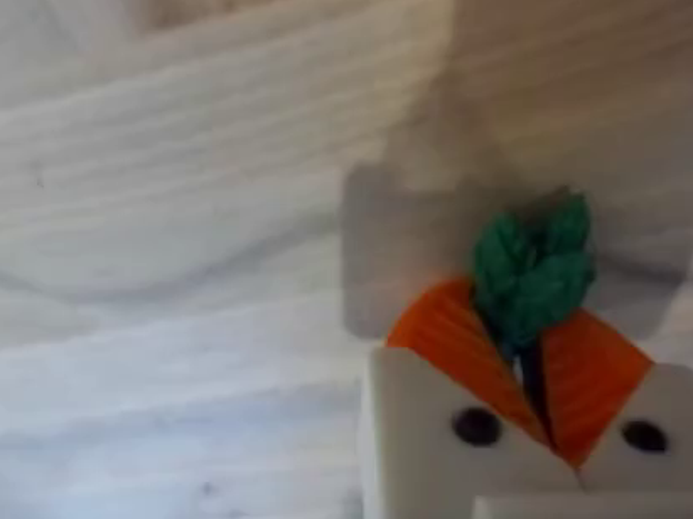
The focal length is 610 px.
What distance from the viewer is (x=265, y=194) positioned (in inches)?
6.99

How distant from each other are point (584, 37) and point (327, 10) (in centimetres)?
6.1

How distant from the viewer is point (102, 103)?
16.1 cm

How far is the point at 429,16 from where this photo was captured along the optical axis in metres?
0.146

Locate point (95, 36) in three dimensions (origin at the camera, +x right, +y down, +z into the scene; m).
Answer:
(-0.061, -0.054, 0.150)

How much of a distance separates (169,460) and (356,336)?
0.115 m

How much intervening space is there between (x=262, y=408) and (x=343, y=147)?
0.395ft

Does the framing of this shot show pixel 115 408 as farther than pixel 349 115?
Yes

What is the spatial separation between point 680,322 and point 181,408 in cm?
18.5

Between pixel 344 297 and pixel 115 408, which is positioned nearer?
pixel 344 297

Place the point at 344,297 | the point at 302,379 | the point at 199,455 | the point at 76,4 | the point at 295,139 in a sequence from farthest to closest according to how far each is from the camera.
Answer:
the point at 199,455
the point at 302,379
the point at 344,297
the point at 295,139
the point at 76,4

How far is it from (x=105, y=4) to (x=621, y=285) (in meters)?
0.167

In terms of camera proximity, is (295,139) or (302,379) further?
(302,379)

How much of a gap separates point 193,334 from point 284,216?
6.2cm

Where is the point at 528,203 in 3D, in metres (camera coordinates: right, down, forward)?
(0.052, -0.016, 0.177)

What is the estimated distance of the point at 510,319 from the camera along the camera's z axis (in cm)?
17.7

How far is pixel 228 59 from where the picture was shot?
0.153m

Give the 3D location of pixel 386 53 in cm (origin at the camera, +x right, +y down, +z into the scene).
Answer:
(1.0, -5.0, 15.1)

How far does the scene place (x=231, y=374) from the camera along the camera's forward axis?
0.229 meters

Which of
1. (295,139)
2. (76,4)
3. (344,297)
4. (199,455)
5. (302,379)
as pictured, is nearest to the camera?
(76,4)

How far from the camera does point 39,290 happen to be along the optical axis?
20.3 cm

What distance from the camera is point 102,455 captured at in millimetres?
265

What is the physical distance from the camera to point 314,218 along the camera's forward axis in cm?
18.2
